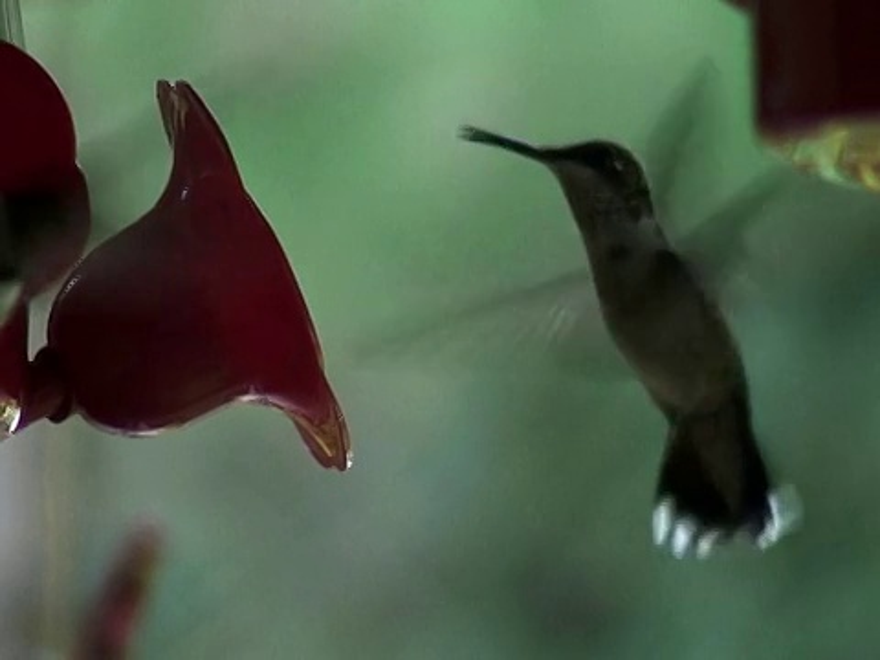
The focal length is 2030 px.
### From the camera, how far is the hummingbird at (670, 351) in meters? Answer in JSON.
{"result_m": 0.332}

